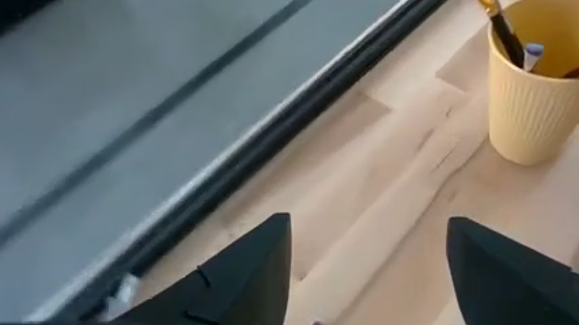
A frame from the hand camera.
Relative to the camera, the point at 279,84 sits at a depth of 168.4 centimetres.
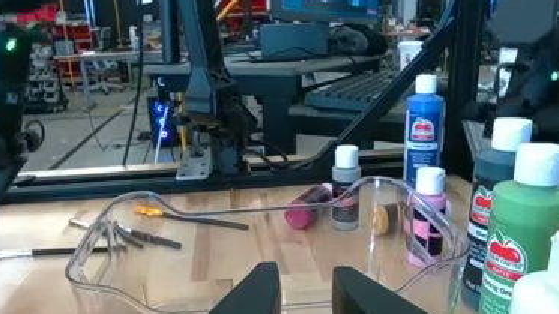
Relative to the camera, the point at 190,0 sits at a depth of 61.1 centimetres.
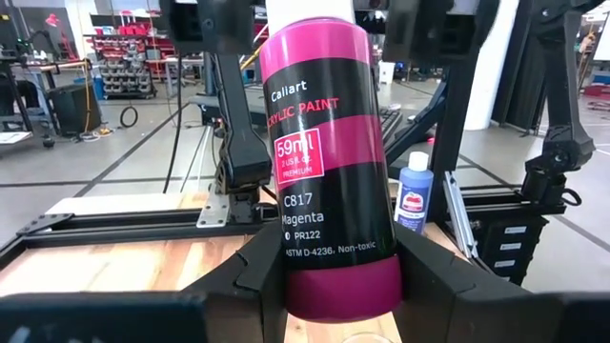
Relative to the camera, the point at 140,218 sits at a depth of 57.3 centimetres.
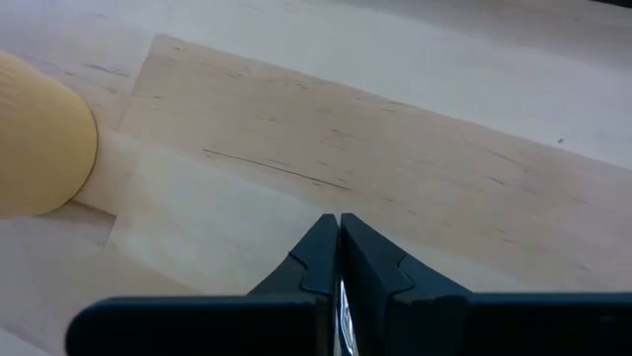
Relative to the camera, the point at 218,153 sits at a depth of 10.3 centimetres.
